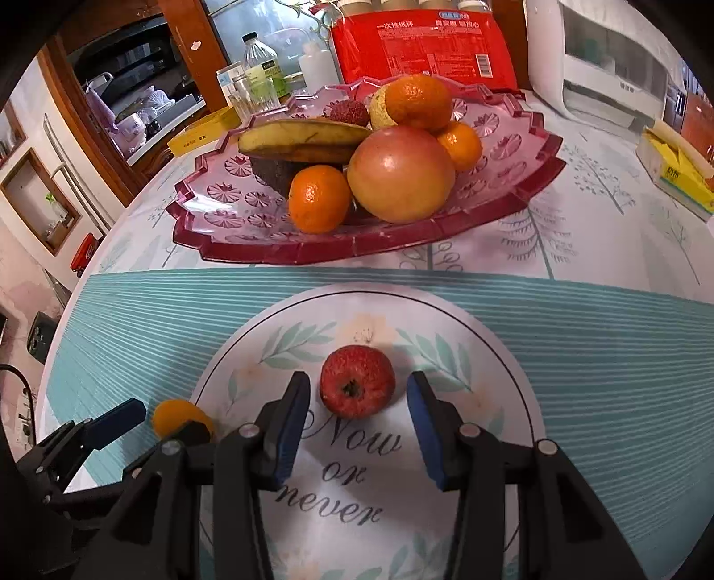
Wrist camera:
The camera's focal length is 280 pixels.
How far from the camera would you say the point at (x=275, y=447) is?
around 7.2 cm
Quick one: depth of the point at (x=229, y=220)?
around 16.2 cm
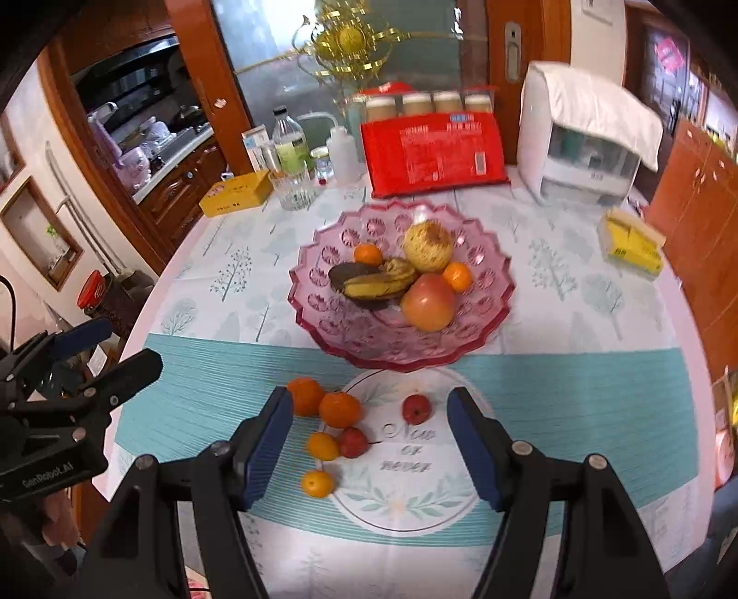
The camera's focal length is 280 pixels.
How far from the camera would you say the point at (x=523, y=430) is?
around 27.0 cm
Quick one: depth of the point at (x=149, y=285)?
around 122.7 cm
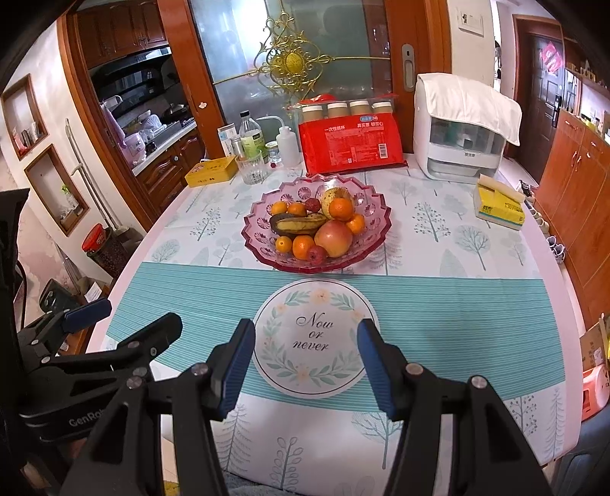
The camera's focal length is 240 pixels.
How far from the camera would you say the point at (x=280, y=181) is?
around 65.1 cm
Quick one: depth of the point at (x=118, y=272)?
around 121.3 cm
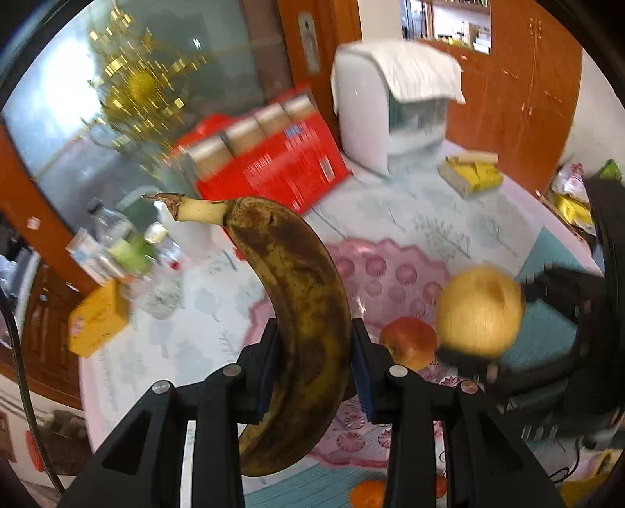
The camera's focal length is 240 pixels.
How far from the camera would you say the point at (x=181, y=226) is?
around 38.3 cm
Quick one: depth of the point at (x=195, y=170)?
around 30.5 cm
